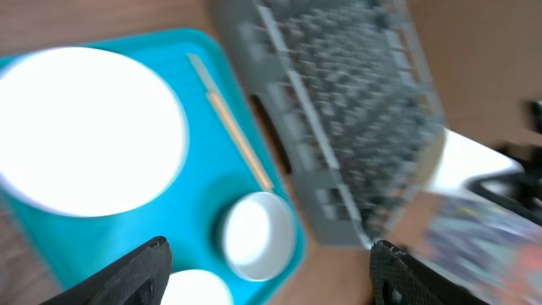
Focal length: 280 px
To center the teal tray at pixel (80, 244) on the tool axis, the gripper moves 20.6 centimeters to the left and 14.5 centimeters down.
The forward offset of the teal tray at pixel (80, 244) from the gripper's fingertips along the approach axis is 14.9 centimeters.
